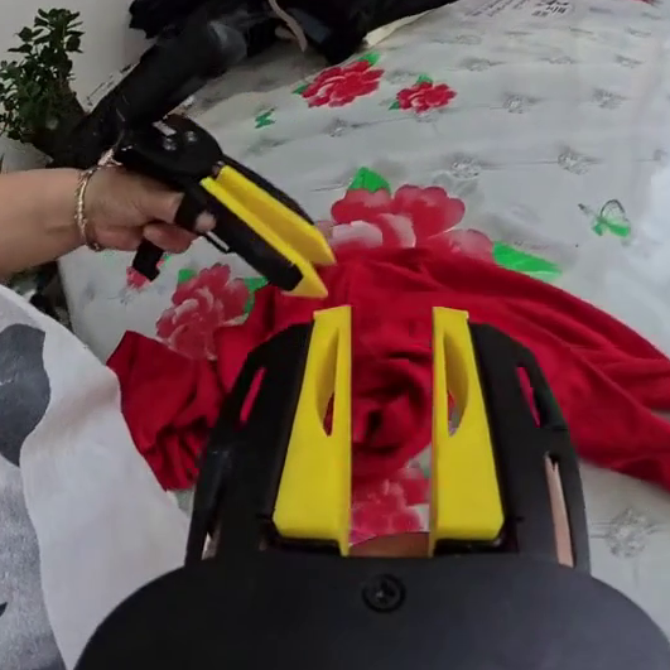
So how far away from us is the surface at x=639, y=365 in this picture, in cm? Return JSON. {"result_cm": 27.2}
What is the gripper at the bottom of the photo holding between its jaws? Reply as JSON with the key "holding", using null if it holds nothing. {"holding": null}
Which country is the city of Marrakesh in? Marrakesh is in Morocco.
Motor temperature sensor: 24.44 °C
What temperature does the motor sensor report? The motor sensor reports 24.44 °C.
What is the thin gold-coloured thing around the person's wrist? It is a bracelet.
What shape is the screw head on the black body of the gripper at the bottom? The screw head is round.
